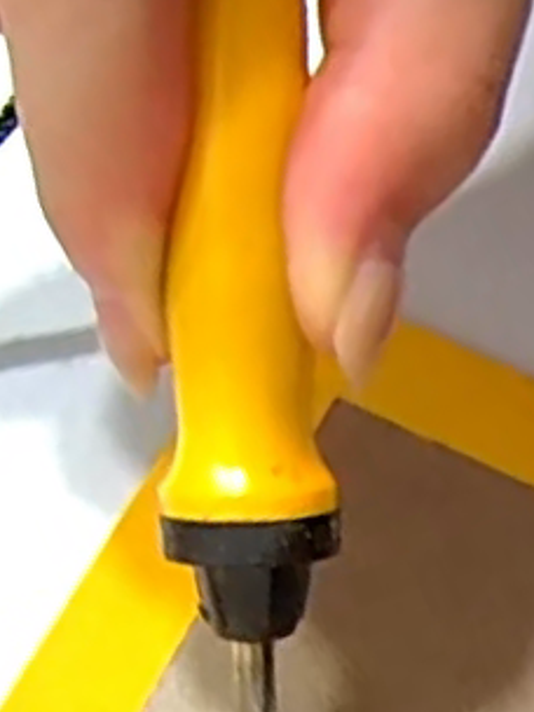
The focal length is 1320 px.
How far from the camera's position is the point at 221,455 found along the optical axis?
0.150 metres

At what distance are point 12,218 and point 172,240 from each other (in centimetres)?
8.6

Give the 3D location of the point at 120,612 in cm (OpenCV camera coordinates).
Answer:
(-2.3, 4.0, 20.2)

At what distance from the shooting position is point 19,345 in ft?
0.780

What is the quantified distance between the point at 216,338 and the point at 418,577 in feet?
0.247

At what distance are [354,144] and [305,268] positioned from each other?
14mm

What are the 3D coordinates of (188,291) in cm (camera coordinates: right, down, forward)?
(-0.9, -0.7, 14.9)

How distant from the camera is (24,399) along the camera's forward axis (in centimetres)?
23.2

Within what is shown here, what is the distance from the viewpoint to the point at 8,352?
0.237 metres

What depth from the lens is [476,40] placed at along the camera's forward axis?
144 mm

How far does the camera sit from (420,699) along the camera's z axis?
0.198 metres

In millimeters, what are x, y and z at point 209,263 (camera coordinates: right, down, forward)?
(-6, -10, 148)

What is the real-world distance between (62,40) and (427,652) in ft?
0.361

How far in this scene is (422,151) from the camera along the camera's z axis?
0.471ft

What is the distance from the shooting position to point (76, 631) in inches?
7.91

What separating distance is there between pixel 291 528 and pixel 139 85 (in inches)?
1.94

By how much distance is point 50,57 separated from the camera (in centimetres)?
14.0
